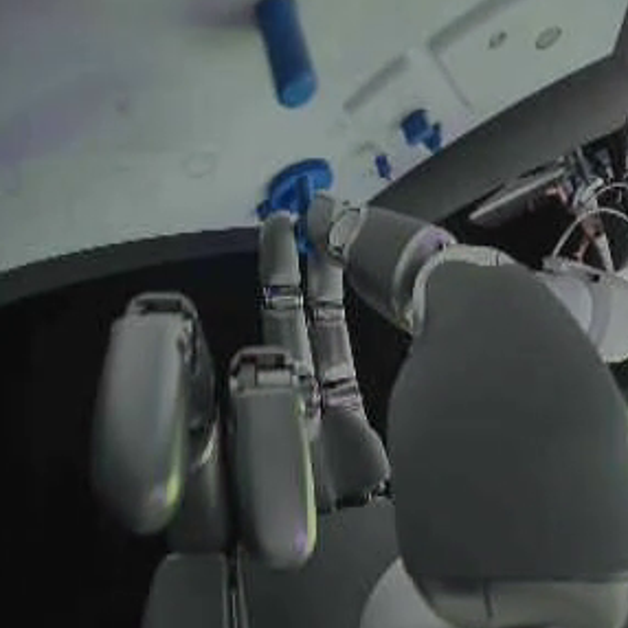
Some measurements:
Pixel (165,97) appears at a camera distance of 5.3 inches.
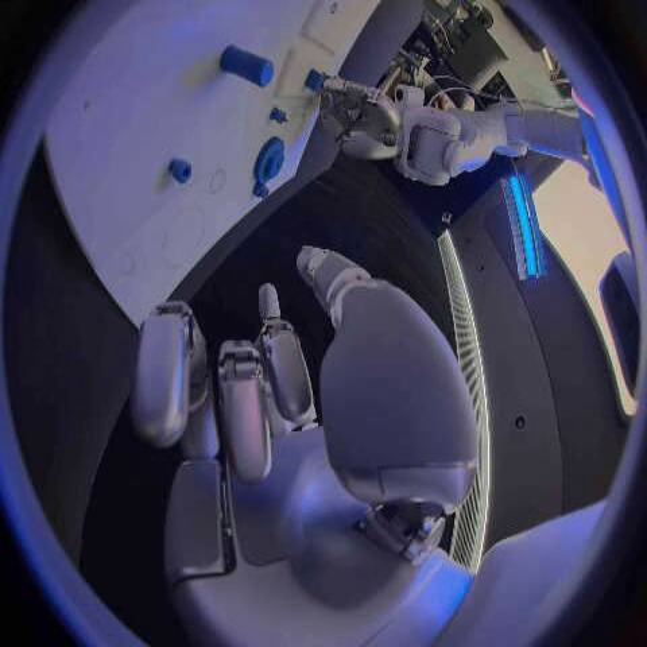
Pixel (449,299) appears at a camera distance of 87.7 inches.
